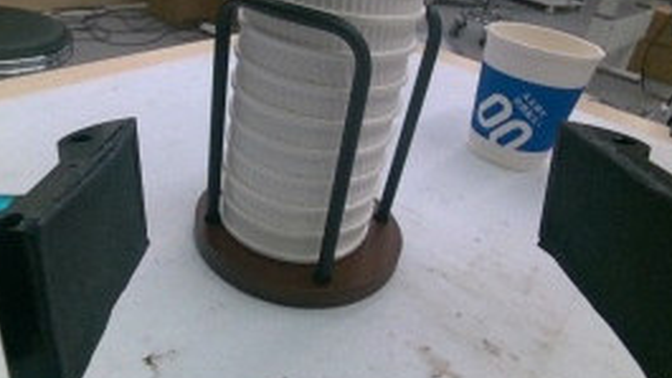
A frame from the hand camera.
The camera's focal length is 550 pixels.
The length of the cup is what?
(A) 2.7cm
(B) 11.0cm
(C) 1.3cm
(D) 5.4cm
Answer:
(B) 11.0cm
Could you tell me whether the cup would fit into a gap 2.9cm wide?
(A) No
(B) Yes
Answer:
(A) No
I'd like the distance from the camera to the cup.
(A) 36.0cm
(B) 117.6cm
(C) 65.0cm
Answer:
(A) 36.0cm
